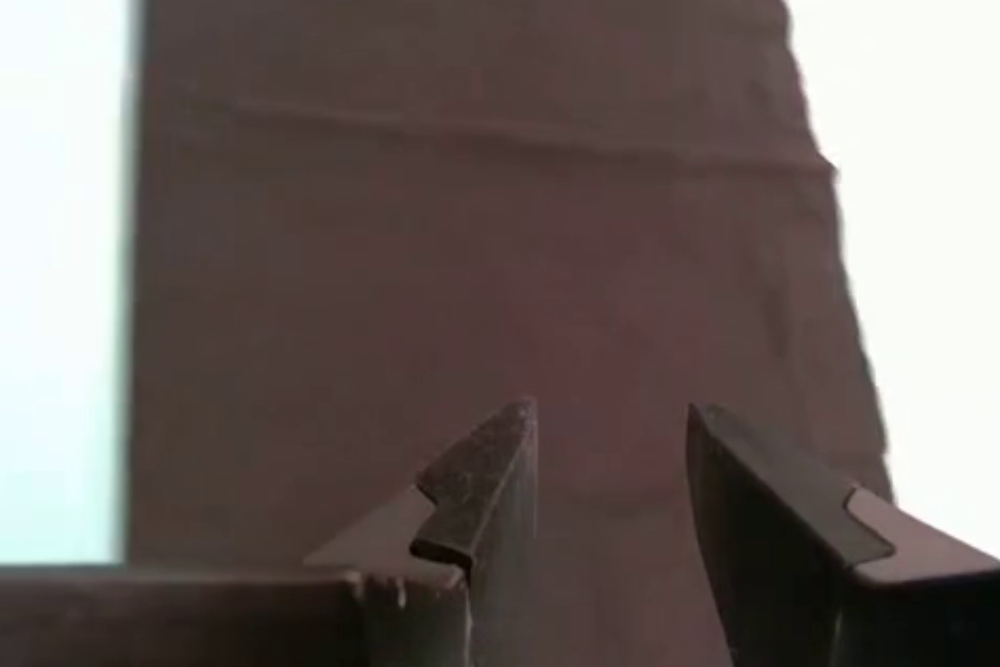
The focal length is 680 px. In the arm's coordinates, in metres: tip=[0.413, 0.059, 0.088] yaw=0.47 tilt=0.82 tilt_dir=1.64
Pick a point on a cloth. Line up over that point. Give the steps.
Cloth: pixel (488, 205)
Spot straight below the gripper: (473, 483)
Error right in the picture ≈ 0.000 m
Error up in the picture ≈ 0.080 m
Picture right, in the arm's axes = (cos(yaw), sin(yaw)) = (cos(0.47), sin(0.47)) = (0.892, 0.453)
Picture up, in the arm's axes = (-sin(yaw), cos(yaw)) = (-0.453, 0.892)
Move = error right × picture right + error up × picture up = 0.000 × (0.892, 0.453) + 0.080 × (-0.453, 0.892) = (-0.036, 0.071) m
New position = tip + move = (0.413, 0.059) + (-0.036, 0.071) = (0.377, 0.130) m
Length of the move = √((-0.036)² + 0.071²) = 0.080 m
Lined up before moving (within 0.02 m)? 0.080 ≥ 0.02, so no
